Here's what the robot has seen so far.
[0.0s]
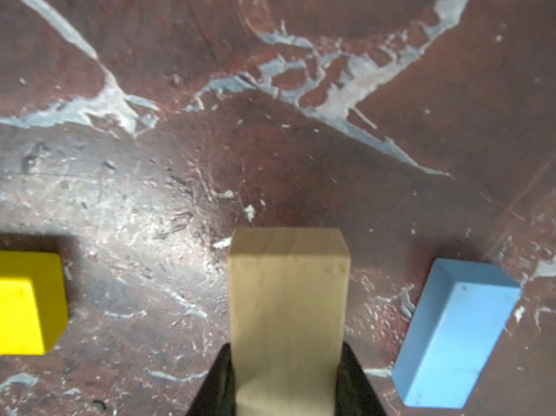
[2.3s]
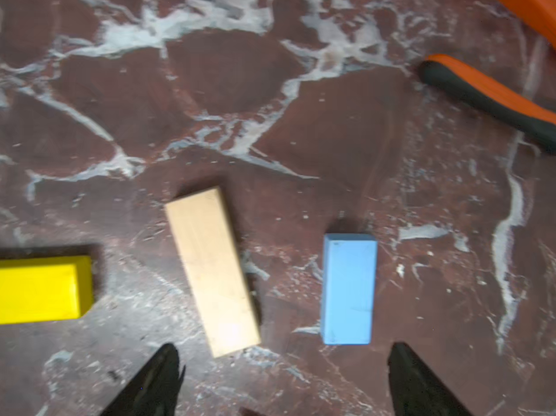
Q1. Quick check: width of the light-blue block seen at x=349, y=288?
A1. 1.2 in.

